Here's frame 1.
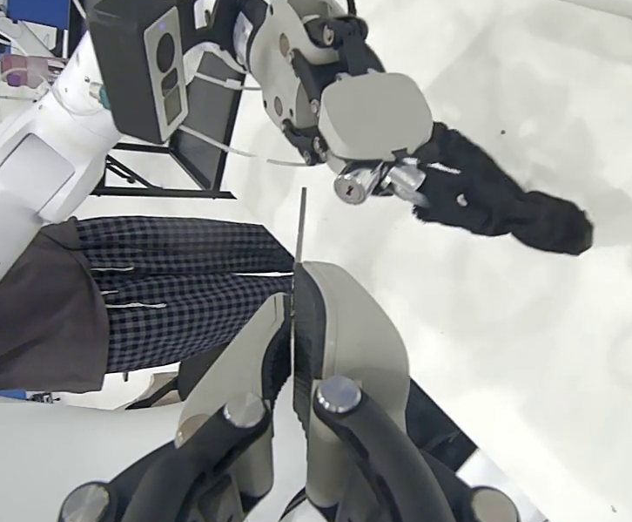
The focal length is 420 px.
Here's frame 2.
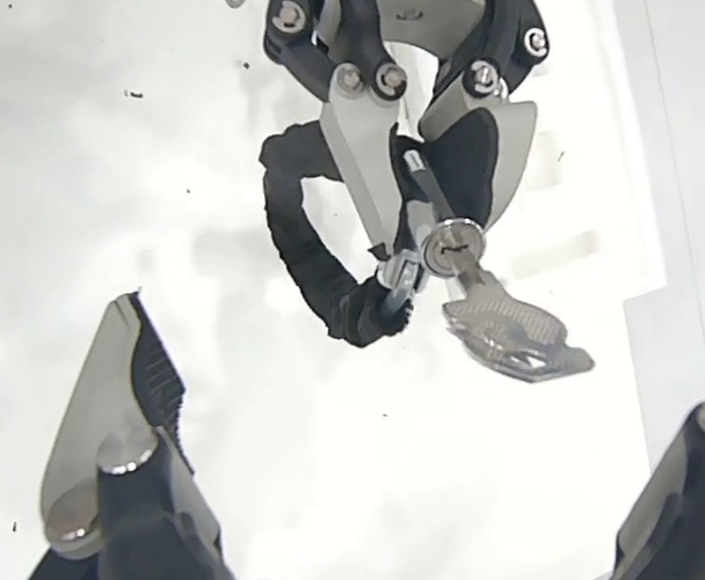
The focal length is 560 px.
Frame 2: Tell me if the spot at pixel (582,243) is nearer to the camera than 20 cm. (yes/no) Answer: No
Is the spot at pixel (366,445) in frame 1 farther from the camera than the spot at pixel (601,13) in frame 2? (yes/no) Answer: No
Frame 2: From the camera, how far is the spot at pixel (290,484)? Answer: 47.2 cm
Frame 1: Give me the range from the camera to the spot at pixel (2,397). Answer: 40.7 cm
